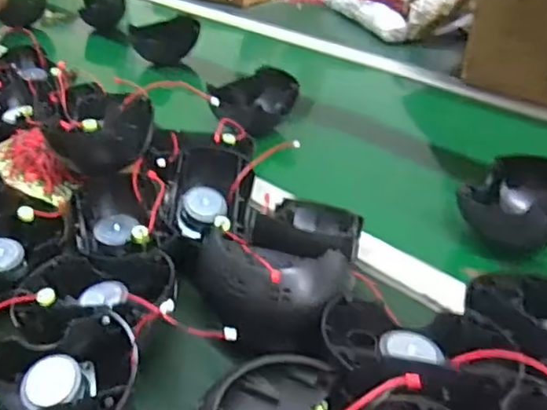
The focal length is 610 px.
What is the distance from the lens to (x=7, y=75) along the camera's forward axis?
2.749 feet

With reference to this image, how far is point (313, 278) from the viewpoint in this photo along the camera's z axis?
1.682 ft

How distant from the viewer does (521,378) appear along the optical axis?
44.3cm

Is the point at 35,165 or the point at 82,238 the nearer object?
the point at 82,238

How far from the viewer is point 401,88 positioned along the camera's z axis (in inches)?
48.29

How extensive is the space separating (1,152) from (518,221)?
1.840 feet

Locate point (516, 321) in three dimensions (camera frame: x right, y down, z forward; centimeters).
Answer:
(17.5, 8.4, 48.7)

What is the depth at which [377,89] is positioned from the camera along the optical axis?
1314 millimetres

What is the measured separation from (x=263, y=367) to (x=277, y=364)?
0.033 feet

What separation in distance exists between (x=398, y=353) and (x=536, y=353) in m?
0.093

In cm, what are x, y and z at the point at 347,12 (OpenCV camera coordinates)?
(14.6, -39.2, 123.3)

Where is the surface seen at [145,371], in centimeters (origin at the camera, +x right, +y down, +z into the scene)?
(-10.6, 13.5, 49.7)

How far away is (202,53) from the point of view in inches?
62.01

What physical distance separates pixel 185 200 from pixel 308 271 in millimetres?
168

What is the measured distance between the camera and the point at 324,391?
41.1 centimetres

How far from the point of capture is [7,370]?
1.506ft

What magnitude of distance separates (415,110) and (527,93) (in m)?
0.182

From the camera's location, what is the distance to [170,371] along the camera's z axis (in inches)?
19.59

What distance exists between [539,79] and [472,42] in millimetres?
108
